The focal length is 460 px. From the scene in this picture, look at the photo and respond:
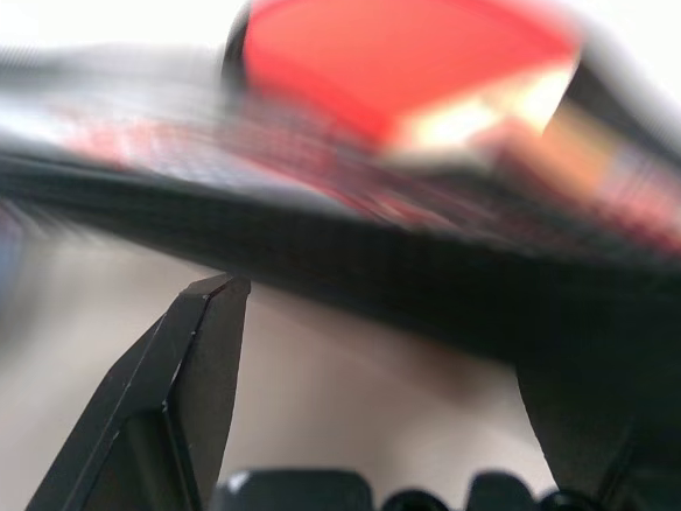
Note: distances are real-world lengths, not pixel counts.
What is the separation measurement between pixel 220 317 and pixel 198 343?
0.036 ft

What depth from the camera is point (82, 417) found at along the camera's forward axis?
0.06m

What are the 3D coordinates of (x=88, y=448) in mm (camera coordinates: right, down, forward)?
(-32, 25, 58)

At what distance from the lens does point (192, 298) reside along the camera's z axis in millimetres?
79

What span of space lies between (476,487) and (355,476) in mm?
16

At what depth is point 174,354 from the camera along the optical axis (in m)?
0.07

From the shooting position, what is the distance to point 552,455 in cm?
8.4

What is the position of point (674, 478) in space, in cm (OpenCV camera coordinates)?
(4.1, 2.8, 5.7)

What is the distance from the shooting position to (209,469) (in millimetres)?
73

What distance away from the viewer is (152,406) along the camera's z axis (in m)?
0.06

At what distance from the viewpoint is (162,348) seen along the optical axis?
0.07m

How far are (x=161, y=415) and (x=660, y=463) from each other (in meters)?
0.07

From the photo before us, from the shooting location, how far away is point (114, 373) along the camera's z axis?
0.07 meters

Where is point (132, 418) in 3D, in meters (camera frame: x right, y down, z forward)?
(-0.027, 0.021, 0.060)

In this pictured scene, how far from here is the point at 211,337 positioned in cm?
7.7
